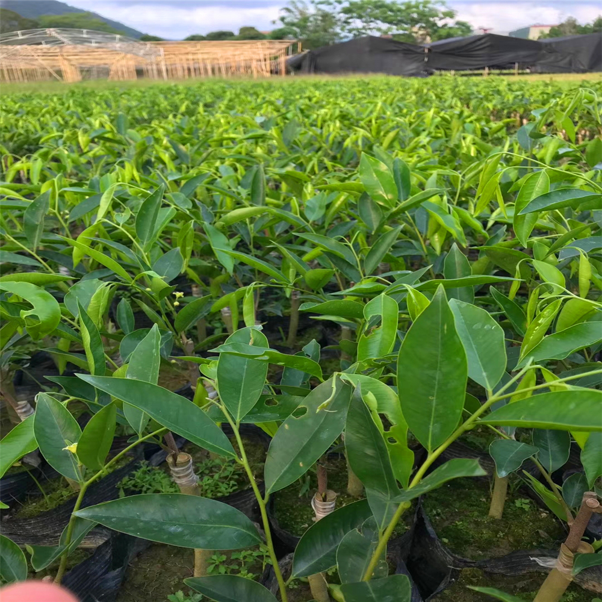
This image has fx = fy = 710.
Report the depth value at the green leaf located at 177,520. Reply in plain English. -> 18.1 inches, roughly.
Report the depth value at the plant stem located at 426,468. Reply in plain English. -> Estimated at 17.4 inches.
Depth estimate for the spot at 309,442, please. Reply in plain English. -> Roughly 18.6 inches from the viewpoint.
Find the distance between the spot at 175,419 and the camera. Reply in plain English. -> Looks like 18.7 inches.
